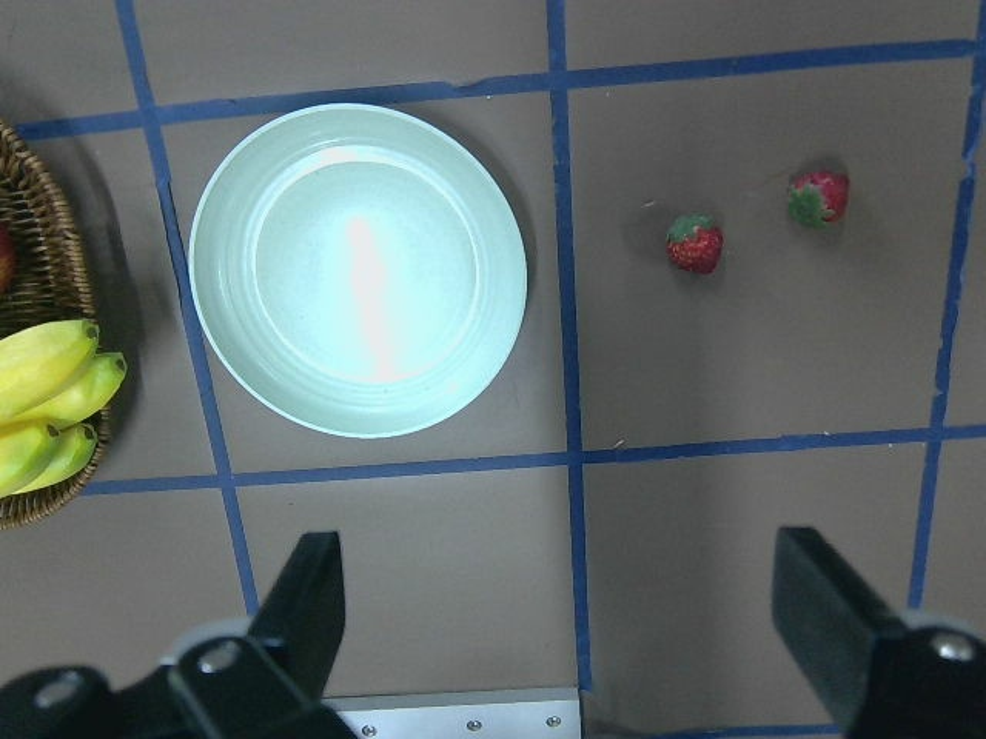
[INFO] move to the plate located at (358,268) in tool frame: left: 0.107 m / up: 0.040 m / forward: 0.292 m
